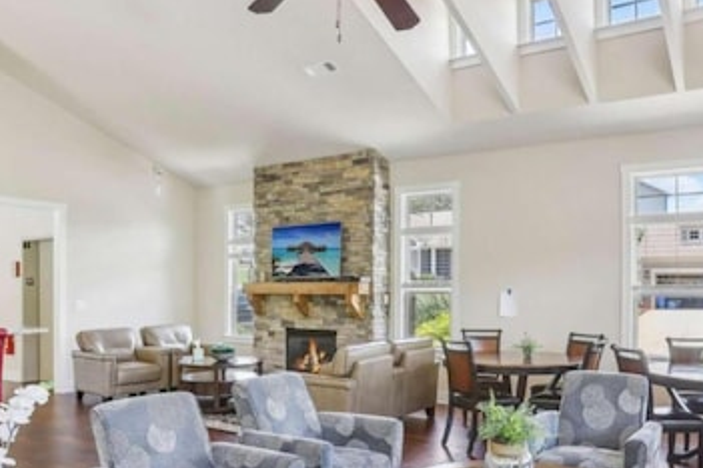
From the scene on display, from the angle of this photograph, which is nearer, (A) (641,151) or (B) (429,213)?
(A) (641,151)

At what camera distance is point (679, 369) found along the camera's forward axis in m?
4.92

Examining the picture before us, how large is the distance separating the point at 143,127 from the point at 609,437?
23.9ft

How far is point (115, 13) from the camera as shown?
659 cm

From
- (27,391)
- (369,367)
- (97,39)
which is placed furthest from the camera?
(97,39)

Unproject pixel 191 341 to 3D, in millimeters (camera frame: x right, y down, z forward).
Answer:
(-2291, 1580, 9142)

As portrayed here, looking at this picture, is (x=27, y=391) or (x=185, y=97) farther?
(x=185, y=97)

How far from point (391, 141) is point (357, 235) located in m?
1.27

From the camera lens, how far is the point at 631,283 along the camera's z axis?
6.38m

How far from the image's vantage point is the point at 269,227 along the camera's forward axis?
359 inches

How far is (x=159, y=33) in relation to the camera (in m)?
6.73

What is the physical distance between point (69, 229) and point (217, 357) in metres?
3.18

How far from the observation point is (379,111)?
7.08m

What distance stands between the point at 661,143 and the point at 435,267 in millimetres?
2981

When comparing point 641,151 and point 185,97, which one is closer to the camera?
point 641,151

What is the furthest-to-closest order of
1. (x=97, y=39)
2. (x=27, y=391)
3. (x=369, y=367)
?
(x=97, y=39) → (x=369, y=367) → (x=27, y=391)

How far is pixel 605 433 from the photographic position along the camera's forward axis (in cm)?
368

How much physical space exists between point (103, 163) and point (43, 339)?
2.65 metres

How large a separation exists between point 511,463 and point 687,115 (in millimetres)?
4815

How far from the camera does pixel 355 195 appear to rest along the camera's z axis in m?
8.14

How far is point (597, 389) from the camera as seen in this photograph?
3797 millimetres

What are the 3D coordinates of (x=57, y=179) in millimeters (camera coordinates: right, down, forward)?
(-3893, -691, 8801)

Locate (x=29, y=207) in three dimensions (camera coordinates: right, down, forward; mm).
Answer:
(-4144, -307, 8539)
